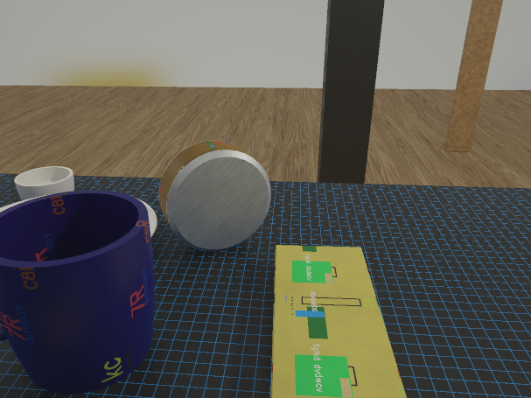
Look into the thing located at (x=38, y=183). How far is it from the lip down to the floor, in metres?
0.014 m
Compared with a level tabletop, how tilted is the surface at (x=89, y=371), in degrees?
82 degrees
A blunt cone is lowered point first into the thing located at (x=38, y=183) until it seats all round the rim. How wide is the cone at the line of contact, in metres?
0.051 m
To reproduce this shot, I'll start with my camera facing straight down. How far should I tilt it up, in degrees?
65 degrees
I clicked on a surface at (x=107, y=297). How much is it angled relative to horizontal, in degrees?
89 degrees
